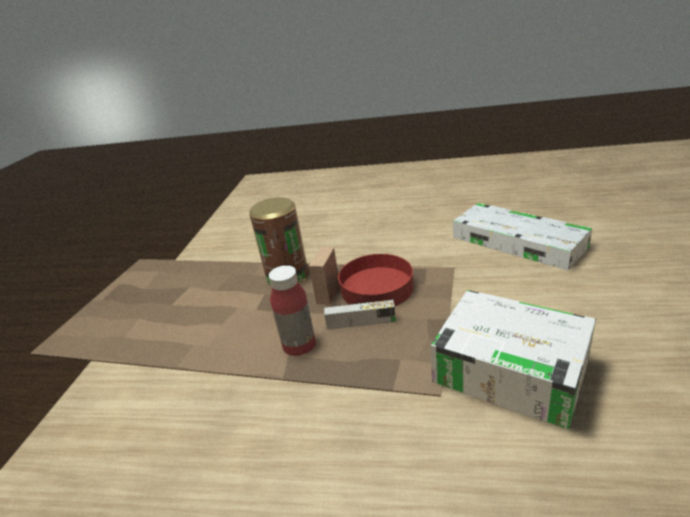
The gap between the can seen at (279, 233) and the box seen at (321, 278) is 3.6 cm.
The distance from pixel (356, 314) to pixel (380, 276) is 11.3 cm.
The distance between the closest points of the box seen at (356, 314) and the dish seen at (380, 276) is 1.4 cm.
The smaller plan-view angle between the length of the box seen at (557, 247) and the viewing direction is 41 degrees.
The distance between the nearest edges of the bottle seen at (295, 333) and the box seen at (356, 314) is 1.9 cm.
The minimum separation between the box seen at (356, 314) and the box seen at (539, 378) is 8.2 cm.
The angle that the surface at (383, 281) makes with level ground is 0 degrees.
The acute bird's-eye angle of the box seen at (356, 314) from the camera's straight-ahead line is 86 degrees.
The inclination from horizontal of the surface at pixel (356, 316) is 90 degrees.
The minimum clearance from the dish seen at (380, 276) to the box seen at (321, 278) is 0.4 cm.
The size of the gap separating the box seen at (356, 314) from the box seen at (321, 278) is 3.9 cm.
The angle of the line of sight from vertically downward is 59 degrees.
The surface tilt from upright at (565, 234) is 90 degrees.
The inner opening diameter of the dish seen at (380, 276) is 10.2 cm.
